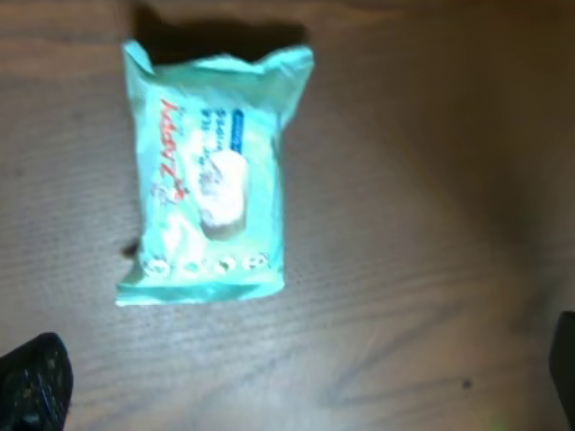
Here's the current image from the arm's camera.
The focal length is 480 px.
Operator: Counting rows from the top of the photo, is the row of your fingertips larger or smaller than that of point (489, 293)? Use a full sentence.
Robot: The row number is larger for the fingertips.
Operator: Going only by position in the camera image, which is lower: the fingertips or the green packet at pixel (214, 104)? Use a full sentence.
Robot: In the camera image, the fingertips appear lower than the green packet at pixel (214, 104).
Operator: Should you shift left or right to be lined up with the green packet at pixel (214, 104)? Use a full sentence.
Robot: From the hand's current position, the green packet at pixel (214, 104) is to the left.
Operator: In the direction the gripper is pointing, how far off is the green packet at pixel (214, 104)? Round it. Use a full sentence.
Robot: To be level with the green packet at pixel (214, 104), the gripper must still advance 12 centimetres.
